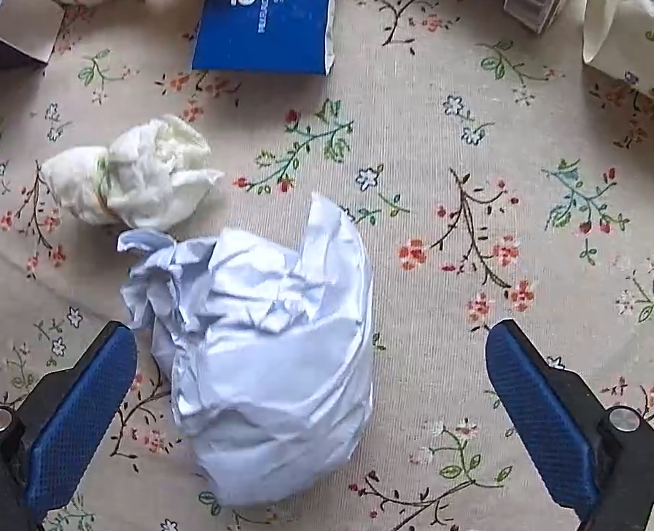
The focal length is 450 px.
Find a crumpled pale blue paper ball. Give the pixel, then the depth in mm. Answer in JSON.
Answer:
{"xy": [263, 363], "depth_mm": 127}

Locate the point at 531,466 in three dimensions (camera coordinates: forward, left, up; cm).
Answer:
(15.0, -7.9, -8.1)

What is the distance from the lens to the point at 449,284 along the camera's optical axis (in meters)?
0.162

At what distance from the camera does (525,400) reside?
9.5cm

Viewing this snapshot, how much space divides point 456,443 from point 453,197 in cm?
9.3

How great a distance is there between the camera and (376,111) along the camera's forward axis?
0.174 meters

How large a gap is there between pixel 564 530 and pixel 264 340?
148 millimetres

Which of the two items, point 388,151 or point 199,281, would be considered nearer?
point 199,281

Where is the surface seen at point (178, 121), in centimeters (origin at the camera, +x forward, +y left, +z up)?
(16.4, 5.9, 5.6)

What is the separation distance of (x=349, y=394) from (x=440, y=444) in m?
0.053

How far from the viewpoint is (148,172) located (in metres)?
0.153

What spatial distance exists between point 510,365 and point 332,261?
0.206 feet

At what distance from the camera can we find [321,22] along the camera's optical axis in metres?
0.161

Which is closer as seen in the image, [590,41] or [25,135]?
[590,41]

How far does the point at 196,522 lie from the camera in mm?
164

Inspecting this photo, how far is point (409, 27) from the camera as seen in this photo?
176 mm

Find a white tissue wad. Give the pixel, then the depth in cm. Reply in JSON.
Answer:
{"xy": [132, 181], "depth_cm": 15.2}

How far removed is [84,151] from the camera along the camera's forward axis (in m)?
0.160

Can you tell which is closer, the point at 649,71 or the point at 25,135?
the point at 649,71

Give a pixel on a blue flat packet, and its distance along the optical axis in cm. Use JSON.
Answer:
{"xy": [270, 6], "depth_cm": 16.1}
